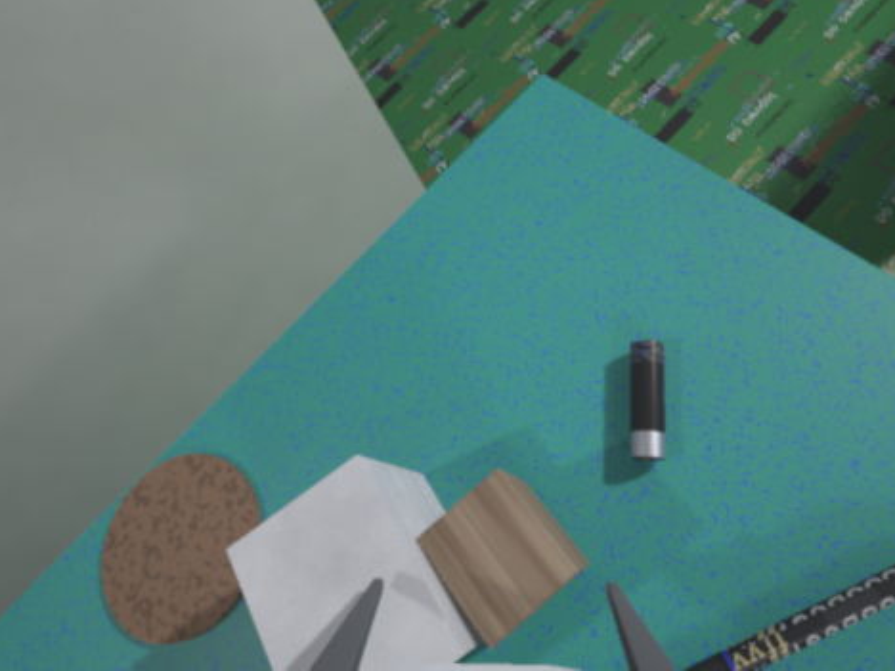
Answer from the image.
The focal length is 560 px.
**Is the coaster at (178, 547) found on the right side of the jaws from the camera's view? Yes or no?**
No.

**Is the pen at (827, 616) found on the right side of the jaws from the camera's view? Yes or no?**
Yes.

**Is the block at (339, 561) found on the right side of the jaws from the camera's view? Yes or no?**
No.

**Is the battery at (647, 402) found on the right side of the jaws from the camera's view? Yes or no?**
Yes.

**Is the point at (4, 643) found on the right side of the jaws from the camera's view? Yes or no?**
No.

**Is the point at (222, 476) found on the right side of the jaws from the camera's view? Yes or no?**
No.

